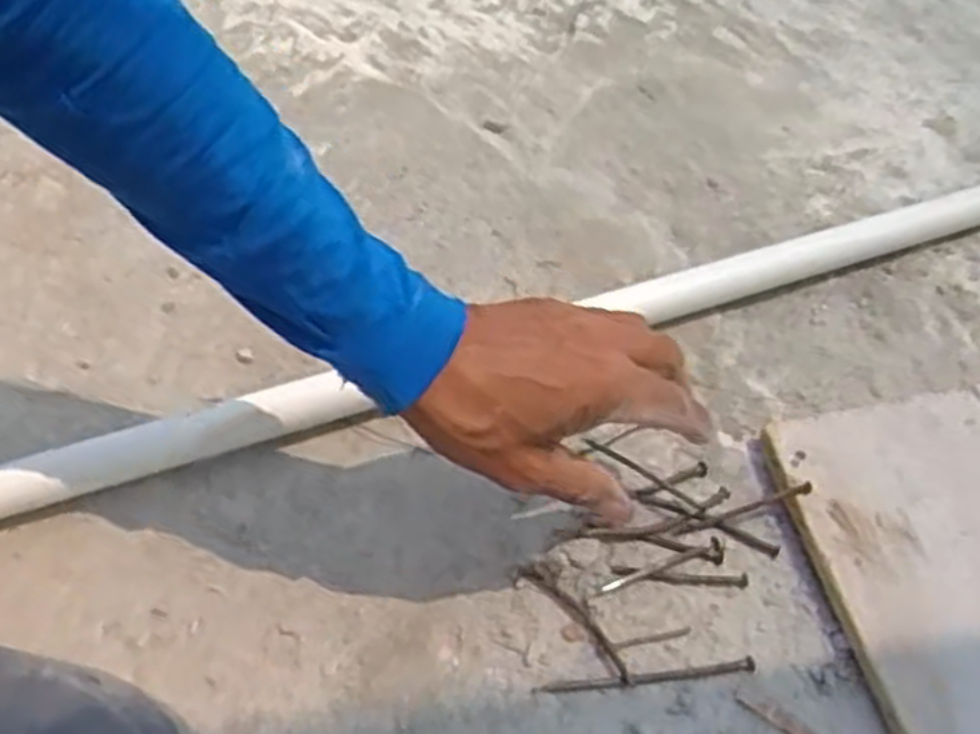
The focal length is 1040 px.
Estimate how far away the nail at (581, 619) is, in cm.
50.3
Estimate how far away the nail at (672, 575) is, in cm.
52.6
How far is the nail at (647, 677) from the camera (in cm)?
49.0
